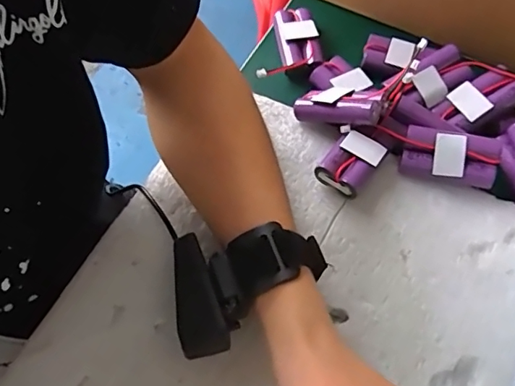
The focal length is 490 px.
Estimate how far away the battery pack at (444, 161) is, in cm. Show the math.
Edges: (402, 151), (497, 169)
True size ≈ 7.1 cm
Apparent size = √((497 - 402)² + (169 - 151)²) = 97 px
Distance from the camera = focal length · true size / apparent size = 490 · 7.1 / 97 = 35.9 cm
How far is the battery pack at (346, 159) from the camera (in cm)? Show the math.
Edges: (368, 137), (330, 187)
True size ≈ 4.6 cm
Apparent size = √((368 - 330)² + (187 - 137)²) = 63 px
Distance from the camera = focal length · true size / apparent size = 490 · 4.6 / 63 = 35.8 cm
